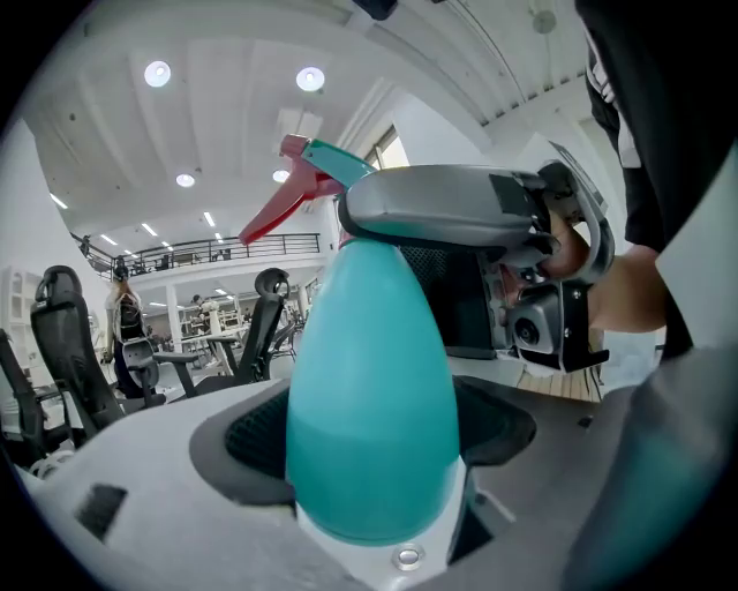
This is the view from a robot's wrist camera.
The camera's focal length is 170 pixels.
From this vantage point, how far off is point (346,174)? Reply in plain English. That's 4.5 inches.
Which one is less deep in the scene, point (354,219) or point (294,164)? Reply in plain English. Point (354,219) is nearer the lens.
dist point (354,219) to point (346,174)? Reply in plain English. I get 2.8 inches.
